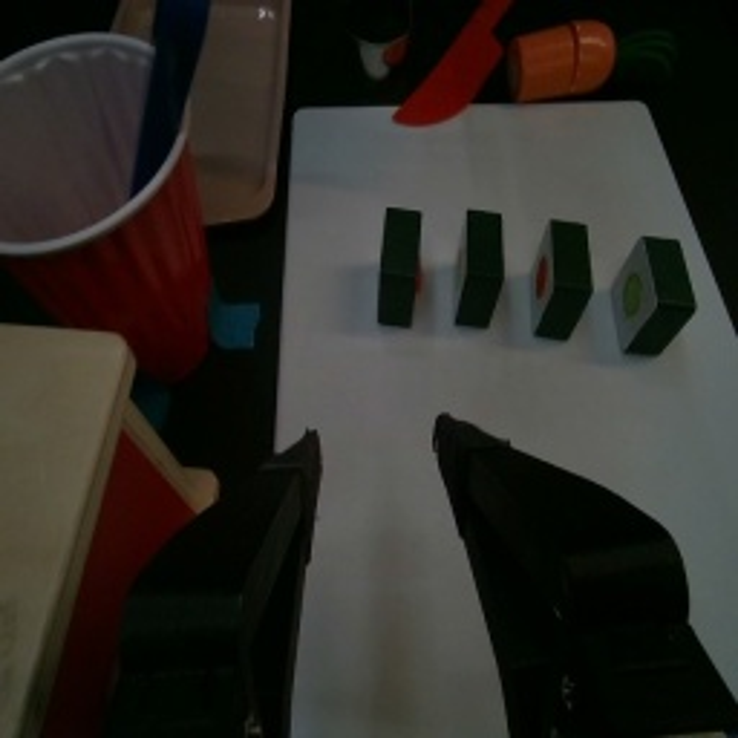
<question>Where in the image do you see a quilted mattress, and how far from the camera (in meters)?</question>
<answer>Not in frame.</answer>
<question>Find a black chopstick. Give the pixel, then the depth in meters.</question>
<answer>Not in frame.</answer>
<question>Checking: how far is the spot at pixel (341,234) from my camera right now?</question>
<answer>0.294 m.</answer>
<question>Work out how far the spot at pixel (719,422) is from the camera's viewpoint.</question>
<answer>0.246 m.</answer>
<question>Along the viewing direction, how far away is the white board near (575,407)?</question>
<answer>0.249 m.</answer>
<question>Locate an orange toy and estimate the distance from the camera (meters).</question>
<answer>(563,50), 0.328 m</answer>
